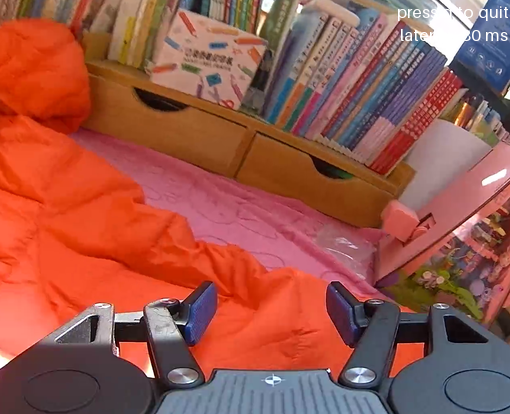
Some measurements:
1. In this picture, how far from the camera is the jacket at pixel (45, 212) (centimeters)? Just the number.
15.9
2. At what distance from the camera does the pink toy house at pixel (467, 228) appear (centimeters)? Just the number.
25.5
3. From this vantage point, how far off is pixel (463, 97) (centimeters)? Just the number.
35.6
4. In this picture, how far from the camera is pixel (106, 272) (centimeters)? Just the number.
14.8
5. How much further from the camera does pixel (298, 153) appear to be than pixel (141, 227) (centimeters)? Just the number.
19.5
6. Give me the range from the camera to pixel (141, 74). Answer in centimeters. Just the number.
34.9
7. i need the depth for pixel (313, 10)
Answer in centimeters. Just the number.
32.4
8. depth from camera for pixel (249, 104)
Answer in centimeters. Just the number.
37.3
